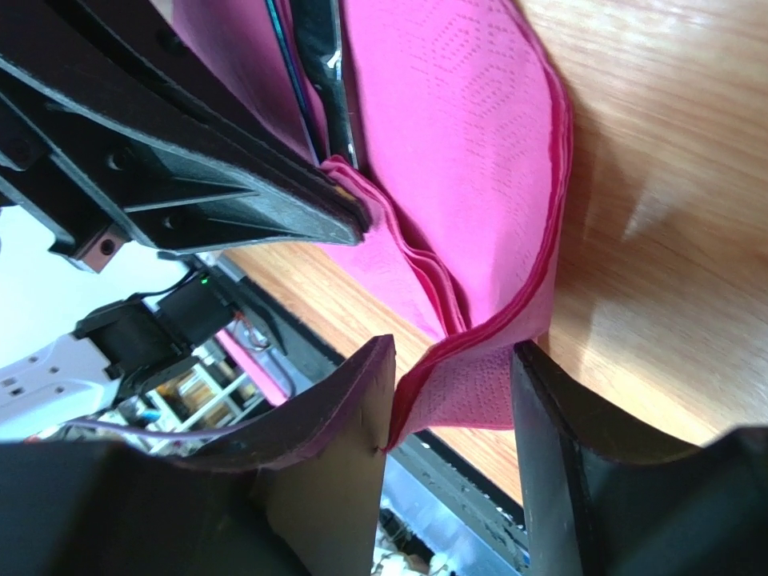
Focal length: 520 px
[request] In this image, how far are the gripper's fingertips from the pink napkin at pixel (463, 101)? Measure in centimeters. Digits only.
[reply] 7
